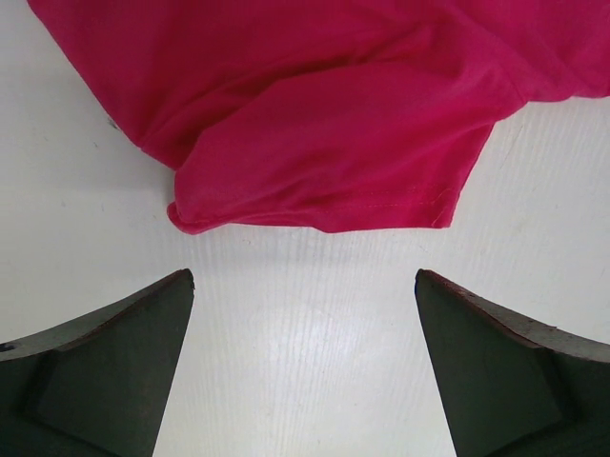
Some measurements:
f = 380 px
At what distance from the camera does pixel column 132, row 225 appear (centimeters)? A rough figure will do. 20
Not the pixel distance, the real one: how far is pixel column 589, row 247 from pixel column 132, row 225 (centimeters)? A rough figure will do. 27
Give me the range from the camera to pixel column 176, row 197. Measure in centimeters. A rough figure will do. 17
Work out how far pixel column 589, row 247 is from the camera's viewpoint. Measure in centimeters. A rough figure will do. 23
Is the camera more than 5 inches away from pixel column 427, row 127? yes
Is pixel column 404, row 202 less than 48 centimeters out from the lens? yes
